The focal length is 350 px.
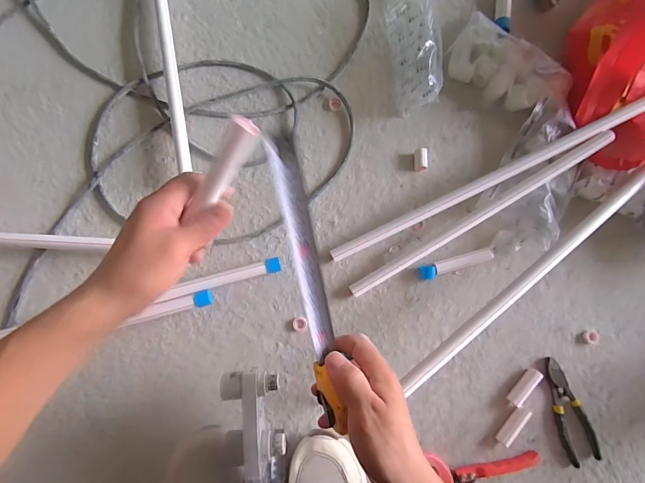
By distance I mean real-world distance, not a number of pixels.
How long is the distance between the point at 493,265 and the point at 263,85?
48.6 cm

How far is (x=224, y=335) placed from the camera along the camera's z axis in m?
0.535

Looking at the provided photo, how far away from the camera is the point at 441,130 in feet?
1.965

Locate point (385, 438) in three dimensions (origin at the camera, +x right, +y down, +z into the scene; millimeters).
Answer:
(52, 162, 286)

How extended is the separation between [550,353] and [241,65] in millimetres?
693

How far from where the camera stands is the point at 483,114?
1.990 feet

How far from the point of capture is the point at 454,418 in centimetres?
52.8

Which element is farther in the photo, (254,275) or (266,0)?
(266,0)

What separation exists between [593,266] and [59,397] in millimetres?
855

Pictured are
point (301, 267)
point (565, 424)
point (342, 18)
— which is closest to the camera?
point (301, 267)

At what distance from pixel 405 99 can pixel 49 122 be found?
0.577 meters

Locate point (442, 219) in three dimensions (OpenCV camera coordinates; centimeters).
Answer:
(19.4, -3.5, 56.4)

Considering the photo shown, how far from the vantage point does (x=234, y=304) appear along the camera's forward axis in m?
0.540

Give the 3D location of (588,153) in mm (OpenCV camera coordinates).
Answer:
(411, -136, 534)

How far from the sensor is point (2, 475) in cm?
49.5

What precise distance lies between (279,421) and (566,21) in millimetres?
839

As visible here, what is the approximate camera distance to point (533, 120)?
56.1 centimetres

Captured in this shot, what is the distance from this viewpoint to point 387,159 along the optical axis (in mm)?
584

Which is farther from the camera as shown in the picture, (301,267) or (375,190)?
(375,190)

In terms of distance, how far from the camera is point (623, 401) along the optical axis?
0.547 meters

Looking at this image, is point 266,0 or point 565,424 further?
point 266,0

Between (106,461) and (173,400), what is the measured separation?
123 mm

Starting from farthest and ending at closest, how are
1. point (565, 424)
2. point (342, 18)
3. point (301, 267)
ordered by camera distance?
1. point (342, 18)
2. point (565, 424)
3. point (301, 267)
